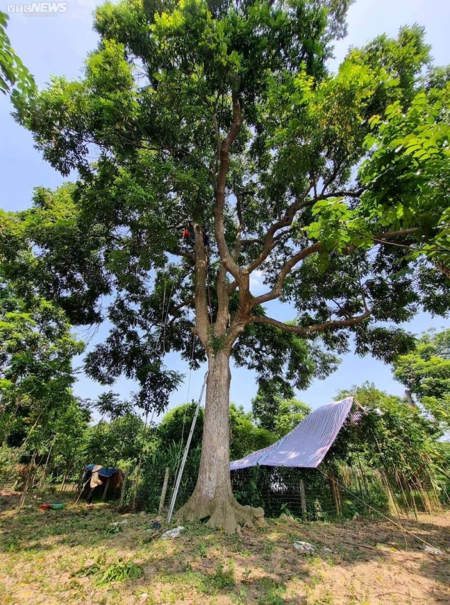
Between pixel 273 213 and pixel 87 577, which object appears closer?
pixel 87 577

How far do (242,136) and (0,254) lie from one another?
7306 millimetres

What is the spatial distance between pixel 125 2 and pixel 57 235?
18.3 feet

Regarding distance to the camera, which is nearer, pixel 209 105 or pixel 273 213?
pixel 209 105

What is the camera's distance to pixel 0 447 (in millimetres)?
8445

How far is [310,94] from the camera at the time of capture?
5.49 metres

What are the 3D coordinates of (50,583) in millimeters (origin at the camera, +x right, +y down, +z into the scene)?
(-1787, 2870, 2982)

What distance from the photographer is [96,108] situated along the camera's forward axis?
5855 millimetres

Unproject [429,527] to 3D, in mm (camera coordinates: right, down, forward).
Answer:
(4300, 4728, 6145)

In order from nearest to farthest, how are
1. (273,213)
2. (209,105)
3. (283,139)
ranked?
(283,139)
(209,105)
(273,213)

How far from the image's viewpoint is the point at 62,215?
27.7 ft

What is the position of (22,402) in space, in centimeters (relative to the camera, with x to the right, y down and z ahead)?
(-683, 338, 984)

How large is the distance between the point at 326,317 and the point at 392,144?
25.5 ft

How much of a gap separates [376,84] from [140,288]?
7955 millimetres

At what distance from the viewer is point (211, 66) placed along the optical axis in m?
6.36

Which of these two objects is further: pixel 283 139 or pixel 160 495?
pixel 160 495

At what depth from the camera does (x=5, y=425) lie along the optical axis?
827 centimetres

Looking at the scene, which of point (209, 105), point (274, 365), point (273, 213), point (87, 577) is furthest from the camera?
point (274, 365)

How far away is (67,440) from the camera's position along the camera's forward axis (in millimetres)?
10102

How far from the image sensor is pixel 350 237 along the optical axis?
2.49m

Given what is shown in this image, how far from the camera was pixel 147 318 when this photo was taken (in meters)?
10.0

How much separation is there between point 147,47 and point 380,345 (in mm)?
9591

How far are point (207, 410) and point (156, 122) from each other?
658 cm
